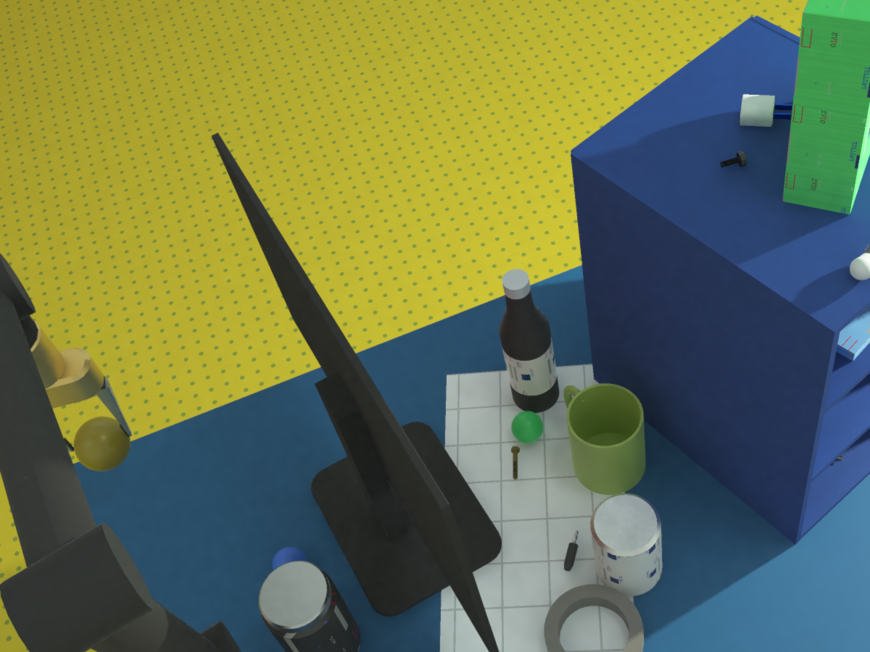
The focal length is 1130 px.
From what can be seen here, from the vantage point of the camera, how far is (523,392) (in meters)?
1.390

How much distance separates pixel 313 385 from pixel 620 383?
0.409 m

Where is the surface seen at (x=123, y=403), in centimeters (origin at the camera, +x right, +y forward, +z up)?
(-74.2, 269.6, -18.6)

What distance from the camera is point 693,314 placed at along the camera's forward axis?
1124 millimetres

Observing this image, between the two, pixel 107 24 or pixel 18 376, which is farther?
pixel 107 24

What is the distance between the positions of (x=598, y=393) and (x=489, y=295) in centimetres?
140.0

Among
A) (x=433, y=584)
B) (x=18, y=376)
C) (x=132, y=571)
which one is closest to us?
(x=132, y=571)

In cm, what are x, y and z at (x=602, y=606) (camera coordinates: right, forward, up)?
(18.7, 125.7, -31.2)

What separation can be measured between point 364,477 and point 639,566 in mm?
307

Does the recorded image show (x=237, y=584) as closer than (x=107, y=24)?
Yes

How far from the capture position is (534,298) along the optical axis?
153.4 centimetres

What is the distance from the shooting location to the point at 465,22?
3.336m

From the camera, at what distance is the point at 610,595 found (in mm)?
1238

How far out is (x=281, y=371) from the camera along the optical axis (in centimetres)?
267.4

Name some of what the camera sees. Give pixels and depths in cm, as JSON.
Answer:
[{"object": "plug", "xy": [761, 111], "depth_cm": 108.6}, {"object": "ball", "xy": [101, 444], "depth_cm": 134.7}]

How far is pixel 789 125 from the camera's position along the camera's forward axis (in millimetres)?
1097

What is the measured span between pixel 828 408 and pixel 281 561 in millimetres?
635

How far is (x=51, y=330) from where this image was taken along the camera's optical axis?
2878mm
